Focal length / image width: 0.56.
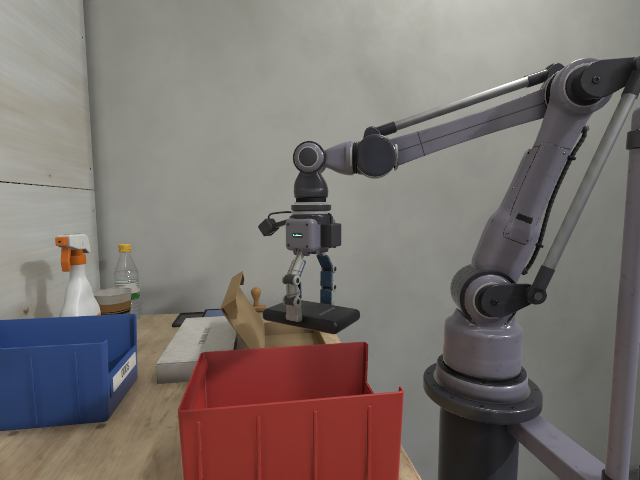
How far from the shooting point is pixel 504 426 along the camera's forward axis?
0.523 m

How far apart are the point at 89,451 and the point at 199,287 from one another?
70.4 centimetres

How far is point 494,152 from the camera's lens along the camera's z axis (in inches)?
51.04

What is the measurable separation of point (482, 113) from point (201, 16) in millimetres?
948

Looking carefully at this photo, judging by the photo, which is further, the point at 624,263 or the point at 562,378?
the point at 562,378

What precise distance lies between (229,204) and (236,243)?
126 mm

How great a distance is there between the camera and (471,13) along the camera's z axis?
1236 millimetres

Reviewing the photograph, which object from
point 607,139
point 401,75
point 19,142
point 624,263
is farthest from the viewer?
point 401,75

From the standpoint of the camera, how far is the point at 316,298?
124.3cm

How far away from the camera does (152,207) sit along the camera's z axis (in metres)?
1.133

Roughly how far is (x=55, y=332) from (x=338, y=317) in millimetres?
519

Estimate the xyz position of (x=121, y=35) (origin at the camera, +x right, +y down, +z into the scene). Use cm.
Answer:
(-57.9, -59.6, 107.5)

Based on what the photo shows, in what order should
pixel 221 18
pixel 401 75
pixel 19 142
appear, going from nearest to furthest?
pixel 19 142
pixel 221 18
pixel 401 75

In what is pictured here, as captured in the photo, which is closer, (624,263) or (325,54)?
(624,263)

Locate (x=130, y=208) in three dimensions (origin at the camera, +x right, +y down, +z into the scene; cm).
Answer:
(-57.7, -9.6, 112.3)

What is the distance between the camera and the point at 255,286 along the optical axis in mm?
1206

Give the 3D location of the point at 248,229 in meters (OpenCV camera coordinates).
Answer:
(-0.230, -0.034, 1.185)

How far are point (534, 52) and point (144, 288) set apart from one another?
153.1 centimetres

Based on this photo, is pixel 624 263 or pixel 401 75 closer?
pixel 624 263

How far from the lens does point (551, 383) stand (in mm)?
1424

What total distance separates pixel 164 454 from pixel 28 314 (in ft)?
1.710

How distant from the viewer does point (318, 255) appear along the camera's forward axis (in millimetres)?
624

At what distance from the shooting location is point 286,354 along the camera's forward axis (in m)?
0.523
